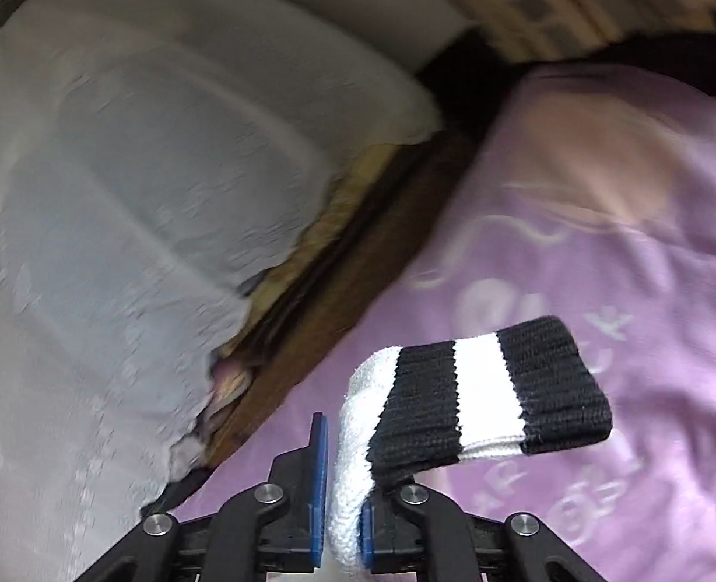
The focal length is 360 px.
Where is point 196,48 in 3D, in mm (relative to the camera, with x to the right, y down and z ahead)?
(-260, -419, 460)

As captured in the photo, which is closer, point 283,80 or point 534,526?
point 534,526

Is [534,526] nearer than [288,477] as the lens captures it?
Yes

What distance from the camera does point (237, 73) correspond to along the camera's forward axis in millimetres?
486

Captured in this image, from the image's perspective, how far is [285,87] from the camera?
503 millimetres

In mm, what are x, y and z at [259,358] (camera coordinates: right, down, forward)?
(-158, 106, 555)

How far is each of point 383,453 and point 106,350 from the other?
1.955 feet

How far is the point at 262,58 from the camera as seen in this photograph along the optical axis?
1.604ft

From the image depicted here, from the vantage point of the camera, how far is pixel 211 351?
0.515 meters

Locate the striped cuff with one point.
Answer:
(489, 392)

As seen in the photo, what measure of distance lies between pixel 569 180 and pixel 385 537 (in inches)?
9.67

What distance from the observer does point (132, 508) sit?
0.563m

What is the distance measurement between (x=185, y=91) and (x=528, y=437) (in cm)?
60.8

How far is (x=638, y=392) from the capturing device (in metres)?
0.124

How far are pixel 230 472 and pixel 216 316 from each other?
0.218 m

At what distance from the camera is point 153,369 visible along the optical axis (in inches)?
20.00

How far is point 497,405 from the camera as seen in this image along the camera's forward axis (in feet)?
0.255
